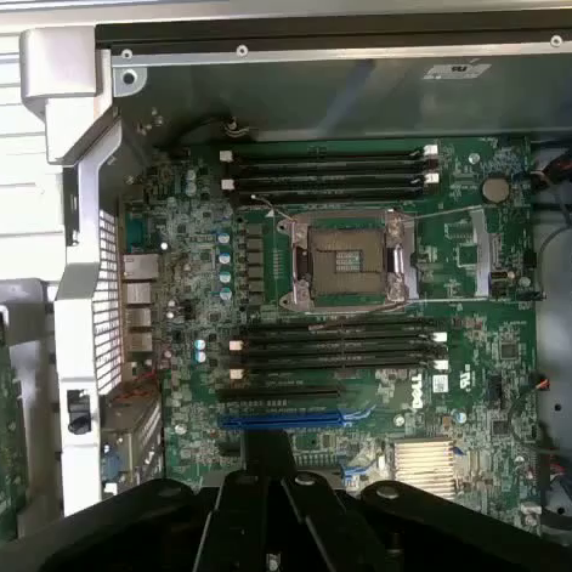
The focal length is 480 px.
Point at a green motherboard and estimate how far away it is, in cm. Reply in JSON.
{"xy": [341, 300], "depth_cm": 35.7}
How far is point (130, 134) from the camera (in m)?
0.241
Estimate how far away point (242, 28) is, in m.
0.207
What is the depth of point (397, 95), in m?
0.278
